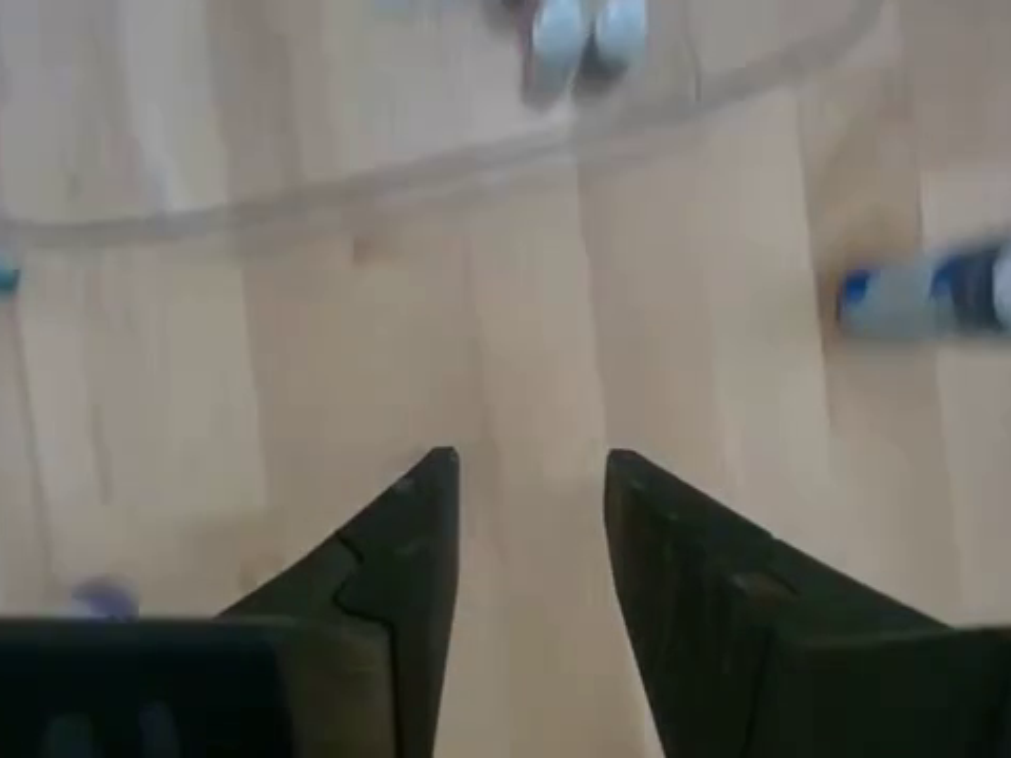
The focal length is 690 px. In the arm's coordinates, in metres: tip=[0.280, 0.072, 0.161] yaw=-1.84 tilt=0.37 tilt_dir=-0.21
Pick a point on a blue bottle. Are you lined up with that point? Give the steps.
Blue bottle: at (978, 293)
Going straight down, the gripper lands at: (512, 432)
Offset right in the image ≈ 0.135 m
Offset up in the image ≈ 0.045 m
Image right, in the arm's axes = (cos(yaw), sin(yaw)) = (cos(-1.84), sin(-1.84)) = (-0.266, -0.964)
Image up, in the arm's axes = (-sin(yaw), cos(yaw)) = (0.964, -0.266)
Move = offset right × image right + offset up × image up = 0.135 × (-0.266, -0.964) + 0.045 × (0.964, -0.266) = (0.007, -0.142) m
Target = tip + move = (0.280, 0.072) + (0.007, -0.142) = (0.287, -0.070) m
Distance to move = √(0.007² + (-0.142)²) = 0.142 m
Lined up (within 0.02 m)? 0.142 ≥ 0.02, so no
